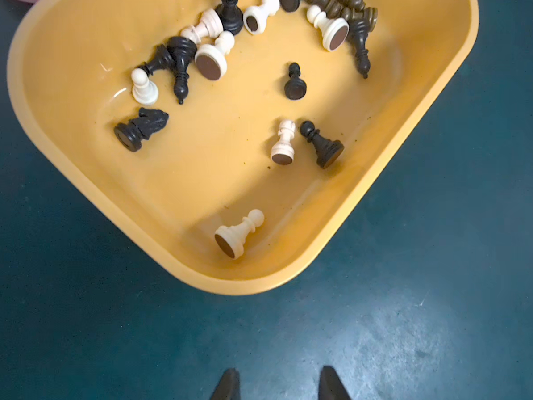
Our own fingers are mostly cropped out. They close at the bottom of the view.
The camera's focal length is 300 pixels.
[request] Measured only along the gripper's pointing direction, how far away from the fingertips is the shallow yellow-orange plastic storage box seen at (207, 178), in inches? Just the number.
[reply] 4.9
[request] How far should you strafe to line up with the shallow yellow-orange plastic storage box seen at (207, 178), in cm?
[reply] 4.6 to the left
